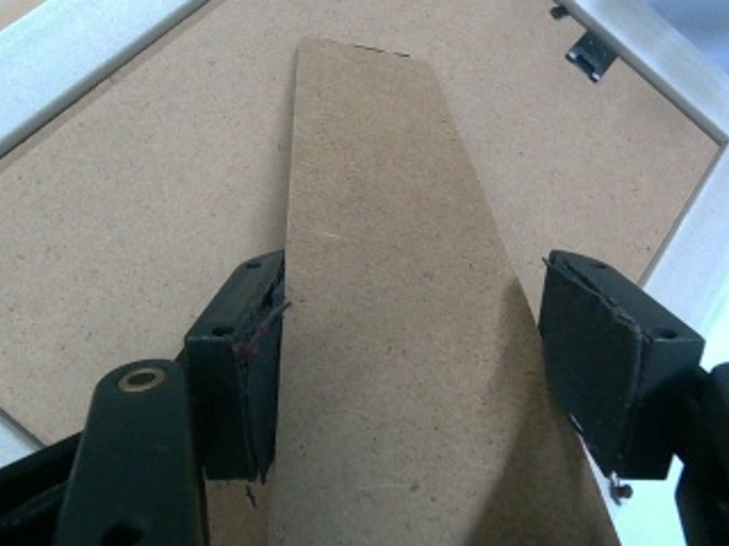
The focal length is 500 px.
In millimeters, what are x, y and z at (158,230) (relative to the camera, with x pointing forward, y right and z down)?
(122, -50, -10)

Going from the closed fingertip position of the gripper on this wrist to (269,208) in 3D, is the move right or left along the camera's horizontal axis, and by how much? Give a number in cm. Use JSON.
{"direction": "left", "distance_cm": 3.8}

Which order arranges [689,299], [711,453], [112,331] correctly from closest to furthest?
[711,453], [112,331], [689,299]

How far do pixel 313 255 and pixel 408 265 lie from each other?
18mm

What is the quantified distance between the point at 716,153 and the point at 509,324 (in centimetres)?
17.7

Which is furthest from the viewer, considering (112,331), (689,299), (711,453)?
(689,299)

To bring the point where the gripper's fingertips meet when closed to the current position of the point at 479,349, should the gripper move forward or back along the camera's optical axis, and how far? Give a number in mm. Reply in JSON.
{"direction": "back", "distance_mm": 27}

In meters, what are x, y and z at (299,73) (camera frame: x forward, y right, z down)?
(0.150, -0.020, -0.061)

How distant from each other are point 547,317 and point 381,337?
0.03m

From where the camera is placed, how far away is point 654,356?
2.63 inches

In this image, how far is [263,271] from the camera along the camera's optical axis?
0.290 feet

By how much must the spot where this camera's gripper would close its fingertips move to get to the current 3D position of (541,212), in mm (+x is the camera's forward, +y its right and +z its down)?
(46, 46, -27)

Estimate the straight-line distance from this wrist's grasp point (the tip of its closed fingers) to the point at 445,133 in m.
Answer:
0.06

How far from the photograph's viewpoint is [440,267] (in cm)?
9.6

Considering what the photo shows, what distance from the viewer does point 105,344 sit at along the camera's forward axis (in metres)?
0.11

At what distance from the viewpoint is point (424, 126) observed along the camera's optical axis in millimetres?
141

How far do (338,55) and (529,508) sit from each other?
146 mm

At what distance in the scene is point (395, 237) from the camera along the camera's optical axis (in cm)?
9.9

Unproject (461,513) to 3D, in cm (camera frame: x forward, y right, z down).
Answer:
(6.9, 1.4, 3.4)

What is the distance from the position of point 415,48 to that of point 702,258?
134 millimetres

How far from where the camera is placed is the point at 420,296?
3.58 inches

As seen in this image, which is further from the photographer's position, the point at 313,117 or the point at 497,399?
the point at 313,117

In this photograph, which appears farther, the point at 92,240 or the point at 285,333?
the point at 92,240

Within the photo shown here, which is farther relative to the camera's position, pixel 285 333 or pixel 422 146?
pixel 422 146

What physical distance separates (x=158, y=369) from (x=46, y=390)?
2.05 inches

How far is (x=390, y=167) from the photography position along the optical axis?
0.383 feet

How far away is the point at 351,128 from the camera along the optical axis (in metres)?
0.13
